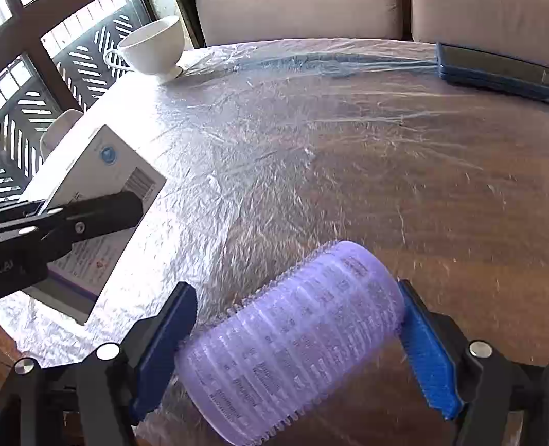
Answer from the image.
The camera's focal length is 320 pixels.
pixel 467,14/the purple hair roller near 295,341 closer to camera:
the purple hair roller near 295,341
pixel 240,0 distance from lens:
45.7 inches
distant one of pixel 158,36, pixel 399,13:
pixel 399,13
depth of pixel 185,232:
8.4 inches
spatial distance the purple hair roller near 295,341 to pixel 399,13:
54.5 inches
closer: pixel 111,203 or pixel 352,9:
pixel 111,203
